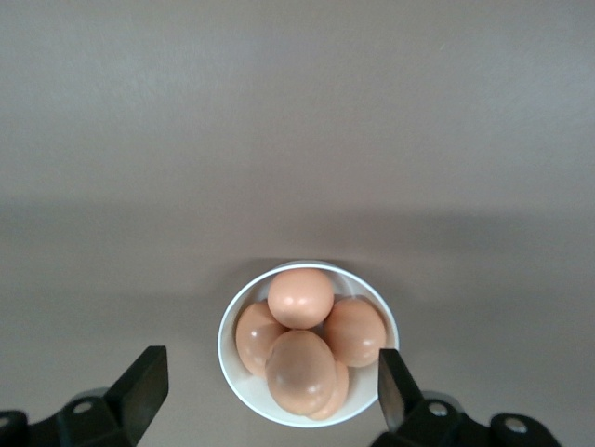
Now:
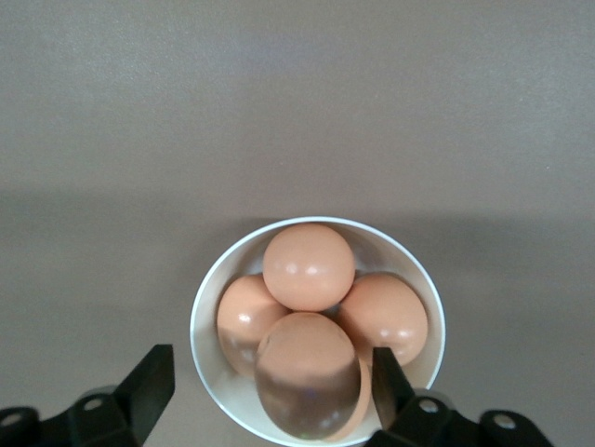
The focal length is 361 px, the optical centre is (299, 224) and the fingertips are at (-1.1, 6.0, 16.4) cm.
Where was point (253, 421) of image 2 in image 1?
[265, 408]
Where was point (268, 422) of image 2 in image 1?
[276, 407]
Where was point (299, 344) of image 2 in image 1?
[295, 353]
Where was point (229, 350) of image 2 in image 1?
[245, 357]
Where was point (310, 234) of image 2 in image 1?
[301, 275]
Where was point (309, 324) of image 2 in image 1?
[300, 339]
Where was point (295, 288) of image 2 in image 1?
[290, 313]
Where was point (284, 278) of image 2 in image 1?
[283, 307]
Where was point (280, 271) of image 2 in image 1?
[280, 302]
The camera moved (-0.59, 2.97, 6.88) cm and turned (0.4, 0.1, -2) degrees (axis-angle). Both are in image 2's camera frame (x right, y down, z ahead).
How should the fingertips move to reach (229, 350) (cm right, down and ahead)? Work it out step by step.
In image 1: (245, 357)
Lens distortion: small
With the camera's turn undone = (245, 357) rotated by (-0.4, -0.1, 2) degrees = (240, 358)
Parallax in x = 240 − 229 = 11 px
Pixels from centre = 240 − 299 = -59 px
Depth = (focal length × move right − pixels from centre × move ahead) / parallax = (361 × (-0.59) − (-59) × 6.88) / 11 = (-212.99 − (-405.92)) / 11 = 192.93 / 11 = 17.5 cm
Right of the camera = (x − centre x) × depth / focal length = (229 − 299) × 17.5 / 361 = -3.4 cm
Down from the camera = (y − centre y) × depth / focal length = (350 − 224) × 17.5 / 361 = 6.1 cm
Offset = (right, down, depth) − fingertips = (-3.4, 6.1, 17.5) − (-1.1, 6.0, 16.4) = (-2.3, 0.1, 1.1) cm
Between the fingers? maybe
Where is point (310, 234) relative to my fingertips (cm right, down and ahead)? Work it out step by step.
In image 1: (301, 275)
Lens distortion: small
With the camera's turn undone = (301, 275) rotated by (-0.4, -0.1, 2) degrees = (299, 278)
Parallax in y = 278 − 234 = 44 px
Pixels from centre = 278 − 224 = 54 px
Depth = (focal length × move down − pixels from centre × move ahead) / parallax = (361 × 2.97 − 54 × 6.88) / 44 = (1072.17 − 371.52) / 44 = 700.65 / 44 = 15.9 cm
Right of the camera = (x − centre x) × depth / focal length = (310 − 299) × 15.9 / 361 = 0.5 cm
Down from the camera = (y − centre y) × depth / focal length = (234 − 224) × 15.9 / 361 = 0.4 cm
Offset = (right, down, depth) − fingertips = (0.5, 0.4, 15.9) − (-1.1, 6.0, 16.4) = (1.6, -5.6, -0.5) cm
Between the fingers? no
